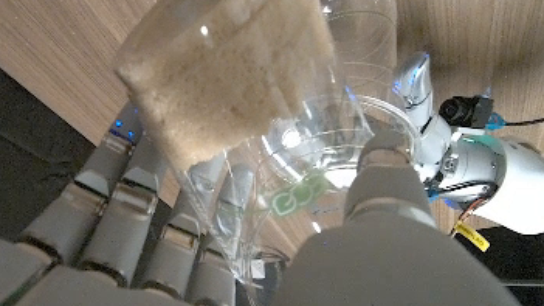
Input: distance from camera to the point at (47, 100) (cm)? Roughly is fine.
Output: 48 cm
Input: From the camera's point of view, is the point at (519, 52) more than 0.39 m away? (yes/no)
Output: Yes
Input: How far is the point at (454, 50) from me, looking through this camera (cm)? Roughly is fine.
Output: 48 cm
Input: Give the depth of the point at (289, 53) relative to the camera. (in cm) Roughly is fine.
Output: 10 cm
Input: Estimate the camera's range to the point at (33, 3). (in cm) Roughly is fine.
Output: 37 cm
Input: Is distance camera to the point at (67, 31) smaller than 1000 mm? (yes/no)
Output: Yes
